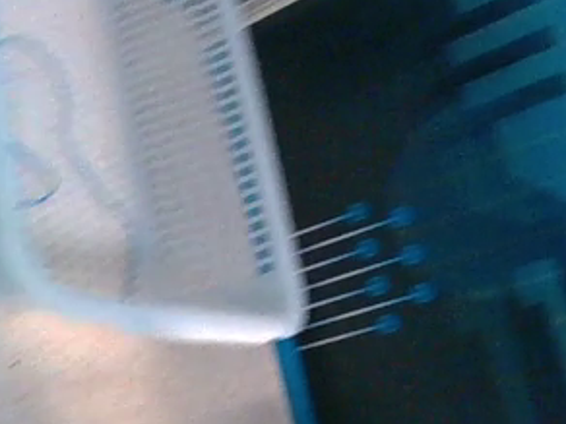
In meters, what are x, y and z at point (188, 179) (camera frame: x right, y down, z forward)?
(-0.069, -0.023, 0.550)

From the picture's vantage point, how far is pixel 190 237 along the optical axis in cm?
53.7

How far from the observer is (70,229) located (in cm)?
47.9

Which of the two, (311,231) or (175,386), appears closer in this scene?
(175,386)

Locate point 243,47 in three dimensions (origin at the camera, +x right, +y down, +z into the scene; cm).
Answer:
(-3.1, -12.2, 57.1)

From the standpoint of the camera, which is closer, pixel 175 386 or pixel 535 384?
pixel 175 386

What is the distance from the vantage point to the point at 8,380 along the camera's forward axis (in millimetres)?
398

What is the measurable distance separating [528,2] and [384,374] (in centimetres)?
35.1

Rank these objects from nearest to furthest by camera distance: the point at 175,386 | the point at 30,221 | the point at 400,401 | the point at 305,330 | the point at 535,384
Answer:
the point at 30,221 → the point at 175,386 → the point at 535,384 → the point at 400,401 → the point at 305,330

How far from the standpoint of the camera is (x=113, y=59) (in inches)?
23.17

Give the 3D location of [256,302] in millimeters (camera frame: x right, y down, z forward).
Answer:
(-18, 61, 503)

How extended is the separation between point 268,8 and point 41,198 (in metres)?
0.408

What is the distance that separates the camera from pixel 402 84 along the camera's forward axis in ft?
2.395

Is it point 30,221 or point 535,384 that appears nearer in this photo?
point 30,221

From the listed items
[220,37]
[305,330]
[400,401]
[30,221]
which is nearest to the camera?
[30,221]

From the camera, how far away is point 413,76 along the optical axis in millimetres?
725

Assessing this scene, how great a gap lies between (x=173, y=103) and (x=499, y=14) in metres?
0.313

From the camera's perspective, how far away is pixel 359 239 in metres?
0.729

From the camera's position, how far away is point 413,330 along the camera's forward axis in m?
0.694

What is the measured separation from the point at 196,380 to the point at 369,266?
23.1 cm

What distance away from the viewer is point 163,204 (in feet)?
1.800

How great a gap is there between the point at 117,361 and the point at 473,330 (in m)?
0.331

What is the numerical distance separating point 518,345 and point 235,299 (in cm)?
27.6
